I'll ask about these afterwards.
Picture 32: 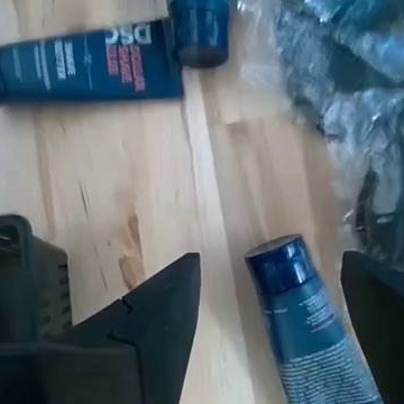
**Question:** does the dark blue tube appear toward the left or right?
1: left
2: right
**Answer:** 1

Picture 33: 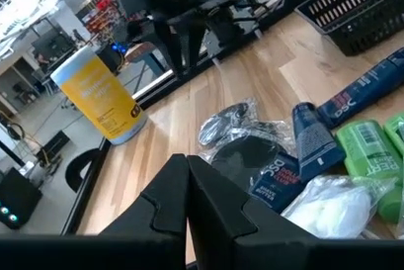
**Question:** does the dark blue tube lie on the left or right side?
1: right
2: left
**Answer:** 1

